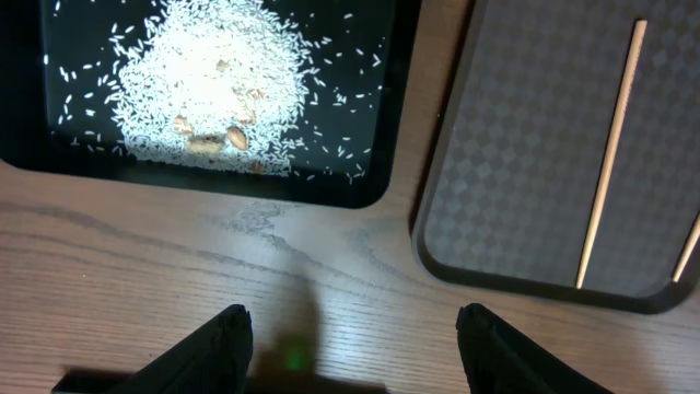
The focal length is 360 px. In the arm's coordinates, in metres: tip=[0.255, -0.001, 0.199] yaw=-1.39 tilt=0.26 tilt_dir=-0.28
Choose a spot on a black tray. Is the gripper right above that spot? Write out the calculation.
Black tray: at (35, 149)
Going straight down, the gripper lands at: (323, 182)
Gap right in the picture ≈ -0.207 m
Gap up in the picture ≈ 0.030 m
Picture right, in the arm's axes = (cos(yaw), sin(yaw)) = (cos(-1.39), sin(-1.39)) = (0.180, -0.984)
Picture up, in the arm's axes = (-sin(yaw), cos(yaw)) = (0.984, 0.180)
Move = gap right × picture right + gap up × picture up = -0.207 × (0.180, -0.984) + 0.030 × (0.984, 0.180) = (-0.008, 0.209) m
New position = tip + move = (0.255, -0.001) + (-0.008, 0.209) = (0.247, 0.208) m
Length of the move = √((-0.008)² + 0.209²) = 0.209 m
Lined up (within 0.02 m)? 0.209 ≥ 0.02, so no
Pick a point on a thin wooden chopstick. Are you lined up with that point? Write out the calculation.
Thin wooden chopstick: at (640, 26)
Going straight down, the gripper lands at: (323, 182)
Gap right in the picture ≈ 0.265 m
Gap up in the picture ≈ 0.130 m
Picture right, in the arm's axes = (cos(yaw), sin(yaw)) = (cos(-1.39), sin(-1.39)) = (0.180, -0.984)
Picture up, in the arm's axes = (-sin(yaw), cos(yaw)) = (0.984, 0.180)
Move = gap right × picture right + gap up × picture up = 0.265 × (0.180, -0.984) + 0.130 × (0.984, 0.180) = (0.176, -0.237) m
New position = tip + move = (0.255, -0.001) + (0.176, -0.237) = (0.431, -0.238) m
Length of the move = √(0.176² + (-0.237)²) = 0.295 m
Lined up (within 0.02 m)? 0.295 ≥ 0.02, so no
